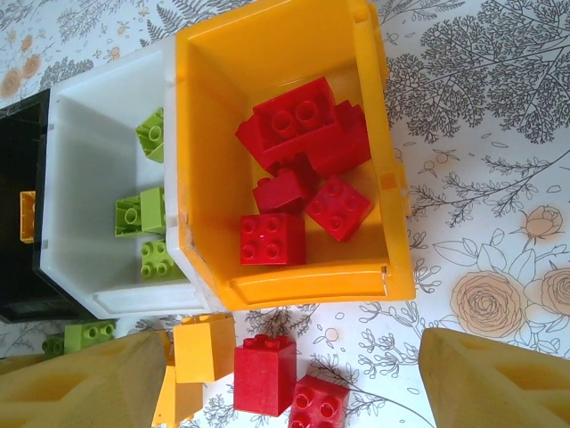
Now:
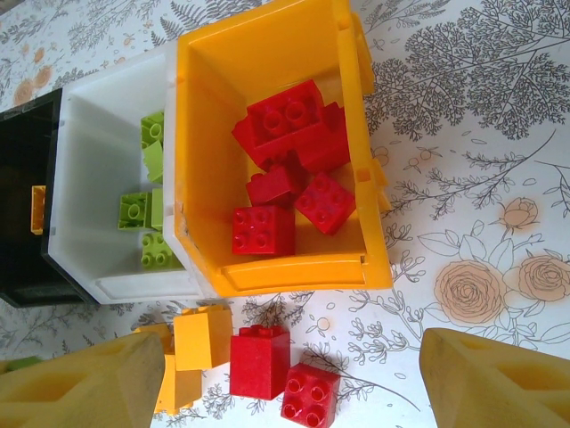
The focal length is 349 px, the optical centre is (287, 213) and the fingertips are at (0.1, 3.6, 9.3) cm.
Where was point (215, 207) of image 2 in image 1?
[220, 215]
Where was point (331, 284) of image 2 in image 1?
[349, 296]
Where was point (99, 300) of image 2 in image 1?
[96, 315]
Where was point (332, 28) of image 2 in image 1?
[347, 21]
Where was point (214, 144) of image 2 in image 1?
[218, 148]
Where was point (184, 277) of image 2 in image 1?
[189, 290]
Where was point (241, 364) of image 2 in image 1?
[246, 378]
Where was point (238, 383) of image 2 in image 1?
[242, 398]
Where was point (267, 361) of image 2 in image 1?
[274, 376]
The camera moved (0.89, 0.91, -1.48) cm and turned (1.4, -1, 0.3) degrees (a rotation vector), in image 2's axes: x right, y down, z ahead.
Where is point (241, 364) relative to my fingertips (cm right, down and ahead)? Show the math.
Same point in image 1: (246, 378)
Lens distortion: small
Corrected for the turn = (246, 378) rotated by (-1.4, 1, -0.3) degrees = (253, 388)
Shift in y = 388 - 364 = 24 px
Pixels from centre = 388 - 213 = 175 px
Depth = (focal length × move down - pixels from centre × move ahead) / shift = (349 × 0.91 - 175 × (-1.48)) / 24 = (317.59 - (-259)) / 24 = 576.59 / 24 = 24.0 cm
Right of the camera = (x - centre x) × depth / focal length = (241 - 287) × 24.0 / 349 = -3.2 cm
Down from the camera = (y - centre y) × depth / focal length = (364 - 213) × 24.0 / 349 = 10.4 cm
Offset = (right, down, depth) - fingertips = (-3.2, 10.4, 24.0) - (0.1, 3.6, 9.3) = (-3.3, 6.8, 14.7) cm
Between the fingers? no
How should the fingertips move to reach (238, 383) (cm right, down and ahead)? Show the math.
Same point in image 1: (242, 398)
Lens distortion: small
Corrected for the turn = (242, 398) rotated by (-1.4, 1, -0.3) degrees = (249, 409)
Shift in y = 409 - 383 = 26 px
Pixels from centre = 409 - 213 = 196 px
Depth = (focal length × move down - pixels from centre × move ahead) / shift = (349 × 0.91 - 196 × (-1.48)) / 26 = (317.59 - (-290.08)) / 26 = 607.67 / 26 = 23.4 cm
Right of the camera = (x - centre x) × depth / focal length = (238 - 287) × 23.4 / 349 = -3.3 cm
Down from the camera = (y - centre y) × depth / focal length = (383 - 213) × 23.4 / 349 = 11.4 cm
Offset = (right, down, depth) - fingertips = (-3.3, 11.4, 23.4) - (0.1, 3.6, 9.3) = (-3.4, 7.8, 14.1) cm
Between the fingers? no
